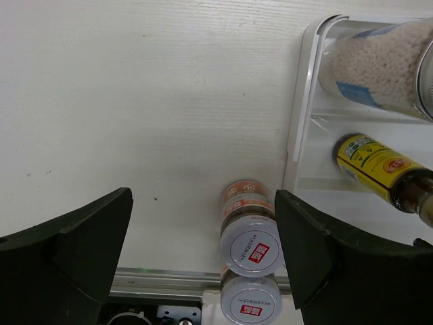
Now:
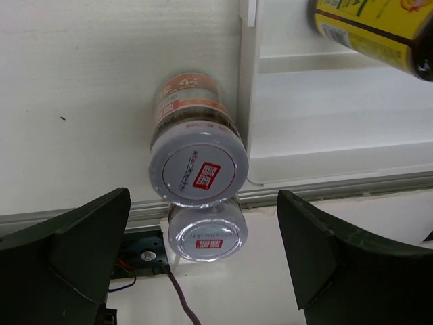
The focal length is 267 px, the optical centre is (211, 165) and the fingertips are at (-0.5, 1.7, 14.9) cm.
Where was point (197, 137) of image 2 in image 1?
[257, 225]
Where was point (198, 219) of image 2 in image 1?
[247, 286]
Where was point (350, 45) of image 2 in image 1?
[358, 181]
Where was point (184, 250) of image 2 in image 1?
[230, 312]
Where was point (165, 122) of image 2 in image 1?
[235, 213]
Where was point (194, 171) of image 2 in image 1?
[251, 248]
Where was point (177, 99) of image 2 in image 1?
[243, 198]
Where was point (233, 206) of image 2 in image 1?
[272, 281]
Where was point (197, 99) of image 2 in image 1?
[257, 200]
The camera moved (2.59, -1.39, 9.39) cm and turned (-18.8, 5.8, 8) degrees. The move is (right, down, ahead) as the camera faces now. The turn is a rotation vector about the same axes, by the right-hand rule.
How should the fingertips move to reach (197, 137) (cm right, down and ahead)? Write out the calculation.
In image 1: (257, 225)
Lens distortion: small
With the camera's turn undone = (257, 225) rotated by (18.8, -5.8, -8) degrees = (231, 131)
Parallax in x = 231 - 197 = 34 px
Pixels from centre = 231 - 211 = 20 px
Depth = (focal length × move right - pixels from centre × move ahead) / parallax = (267 × 2.59 - 20 × 9.39) / 34 = (691.53 - 187.8) / 34 = 503.73 / 34 = 14.8 cm
Right of the camera = (x - centre x) × depth / focal length = (197 - 211) × 14.8 / 267 = -0.8 cm
Down from the camera = (y - centre y) × depth / focal length = (137 - 165) × 14.8 / 267 = -1.6 cm
From the fingertips = (right, down, depth) - fingertips = (-0.8, -1.6, 14.8) - (-0.5, 1.7, 14.9) = (-0.3, -3.3, -0.1) cm
Is that point where the fingertips would close? no
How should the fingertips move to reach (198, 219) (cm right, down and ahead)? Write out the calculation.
In image 1: (247, 286)
Lens distortion: small
With the camera's turn undone = (247, 286) rotated by (18.8, -5.8, -8) degrees = (227, 187)
Parallax in y = 187 - 219 = -32 px
Pixels from centre = 187 - 165 = 22 px
Depth = (focal length × move down - pixels from centre × move ahead) / parallax = (267 × (-1.39) - 22 × 9.39) / (-32) = (-371.13 - 206.58) / (-32) = -577.71 / (-32) = 18.1 cm
Right of the camera = (x - centre x) × depth / focal length = (198 - 211) × 18.1 / 267 = -0.9 cm
Down from the camera = (y - centre y) × depth / focal length = (219 - 165) × 18.1 / 267 = 3.7 cm
From the fingertips = (right, down, depth) - fingertips = (-0.9, 3.7, 18.1) - (-0.5, 1.7, 14.9) = (-0.4, 2.0, 3.2) cm
Is that point where the fingertips would close? no
